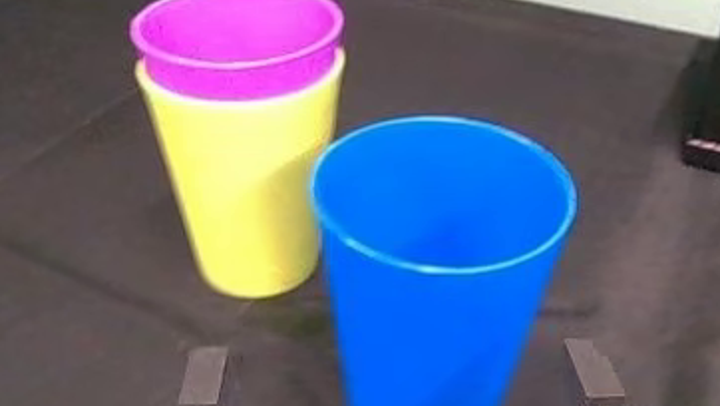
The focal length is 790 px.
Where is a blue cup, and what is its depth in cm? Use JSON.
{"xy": [446, 215], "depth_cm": 22.7}
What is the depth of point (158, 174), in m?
0.340
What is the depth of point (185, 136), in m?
0.231
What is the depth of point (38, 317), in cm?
26.8
